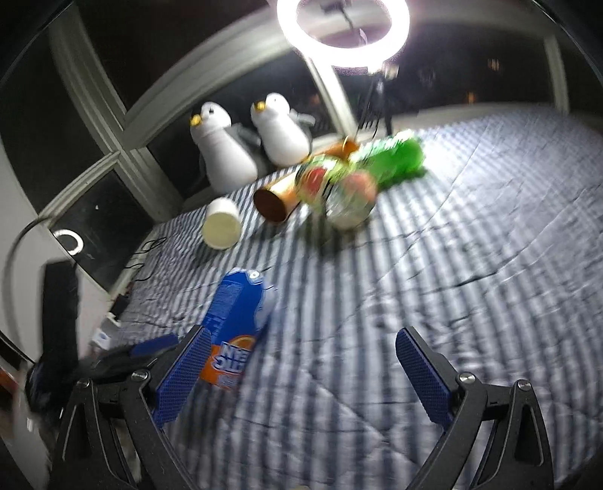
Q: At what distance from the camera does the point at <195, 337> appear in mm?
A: It's 98 millimeters away.
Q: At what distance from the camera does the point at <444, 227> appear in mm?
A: It's 239 millimeters away.
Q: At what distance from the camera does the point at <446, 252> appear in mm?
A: It's 217 millimeters away.
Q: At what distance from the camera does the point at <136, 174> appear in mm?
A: It's 665 millimeters away.
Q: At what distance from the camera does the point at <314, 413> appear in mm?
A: It's 166 millimeters away.
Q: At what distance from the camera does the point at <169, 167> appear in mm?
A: It's 729 millimeters away.
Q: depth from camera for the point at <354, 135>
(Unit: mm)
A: 567 millimeters or so.
